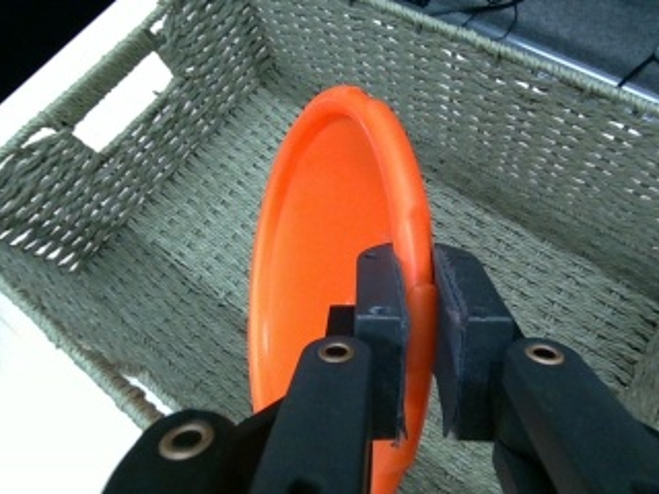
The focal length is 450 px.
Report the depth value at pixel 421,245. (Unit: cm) 9.3 cm
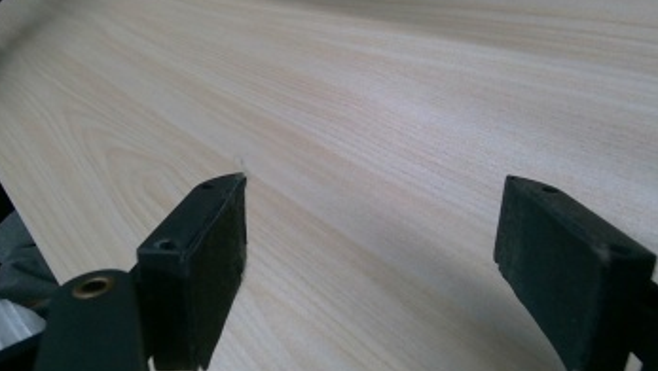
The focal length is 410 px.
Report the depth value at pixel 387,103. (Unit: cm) 18.2 cm
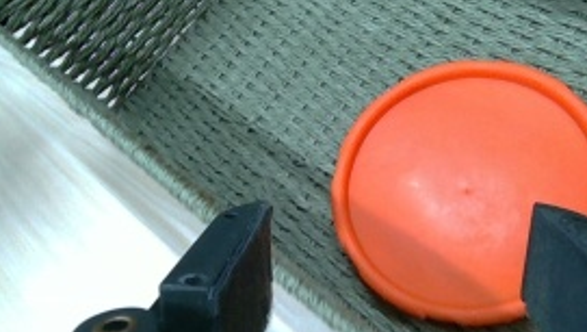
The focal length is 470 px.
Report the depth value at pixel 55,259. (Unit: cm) 37.7 cm
